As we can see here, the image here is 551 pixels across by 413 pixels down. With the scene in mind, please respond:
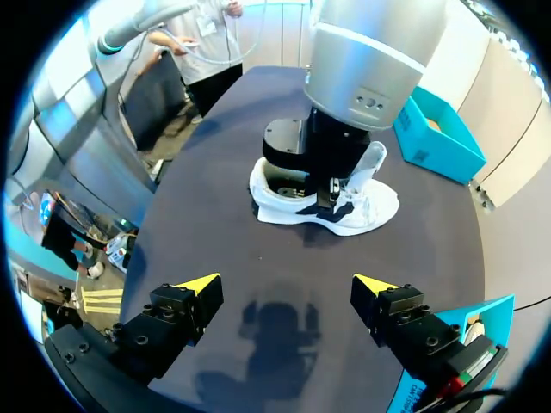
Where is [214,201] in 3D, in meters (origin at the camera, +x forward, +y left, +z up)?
(0.367, 0.155, 0.021)

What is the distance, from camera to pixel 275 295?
0.29 metres

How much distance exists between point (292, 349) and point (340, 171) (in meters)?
0.29

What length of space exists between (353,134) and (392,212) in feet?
0.71

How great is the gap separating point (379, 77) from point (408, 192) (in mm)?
385

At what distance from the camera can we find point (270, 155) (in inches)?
7.87

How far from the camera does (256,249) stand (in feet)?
1.06

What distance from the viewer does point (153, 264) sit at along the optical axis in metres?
0.30

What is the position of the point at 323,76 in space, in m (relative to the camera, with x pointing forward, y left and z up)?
(0.111, -0.028, 0.106)

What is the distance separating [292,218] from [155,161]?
5.980ft

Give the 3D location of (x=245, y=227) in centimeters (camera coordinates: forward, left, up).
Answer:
(34.3, 8.0, -3.1)

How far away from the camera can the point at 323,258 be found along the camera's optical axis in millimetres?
318

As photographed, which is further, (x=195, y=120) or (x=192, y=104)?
(x=192, y=104)

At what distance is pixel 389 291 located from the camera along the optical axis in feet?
0.24

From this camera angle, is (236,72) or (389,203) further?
(236,72)

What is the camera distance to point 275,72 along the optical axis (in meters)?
0.67

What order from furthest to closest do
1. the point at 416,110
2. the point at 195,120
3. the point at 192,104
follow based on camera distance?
the point at 192,104 > the point at 195,120 > the point at 416,110

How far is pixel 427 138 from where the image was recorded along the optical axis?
1.089 feet

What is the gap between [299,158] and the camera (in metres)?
0.19

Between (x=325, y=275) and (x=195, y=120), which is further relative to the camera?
(x=195, y=120)

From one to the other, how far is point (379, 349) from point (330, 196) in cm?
30.5

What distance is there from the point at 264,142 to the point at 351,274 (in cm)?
26.5

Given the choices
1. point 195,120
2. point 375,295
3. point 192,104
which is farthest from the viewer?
point 192,104
